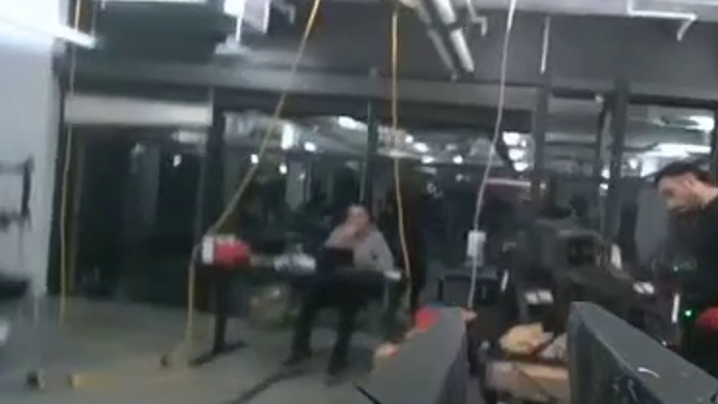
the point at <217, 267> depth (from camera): 518 cm.
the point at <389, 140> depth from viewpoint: 534 cm.
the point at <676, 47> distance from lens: 481 cm.
